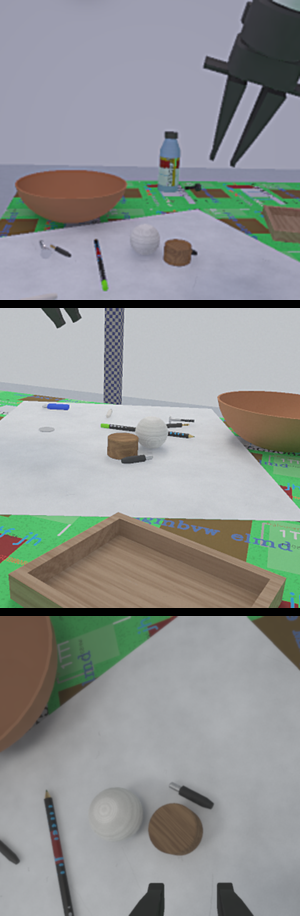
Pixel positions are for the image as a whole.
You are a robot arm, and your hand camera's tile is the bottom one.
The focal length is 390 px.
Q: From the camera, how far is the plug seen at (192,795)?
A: 30.8 centimeters
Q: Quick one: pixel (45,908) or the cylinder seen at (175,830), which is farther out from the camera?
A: Pixel (45,908)
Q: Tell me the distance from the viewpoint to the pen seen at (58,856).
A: 33.4 centimeters
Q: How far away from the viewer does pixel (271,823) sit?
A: 29.0 centimeters
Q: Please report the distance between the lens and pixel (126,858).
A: 32.1 centimeters
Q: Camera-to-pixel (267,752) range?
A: 30.6 centimeters
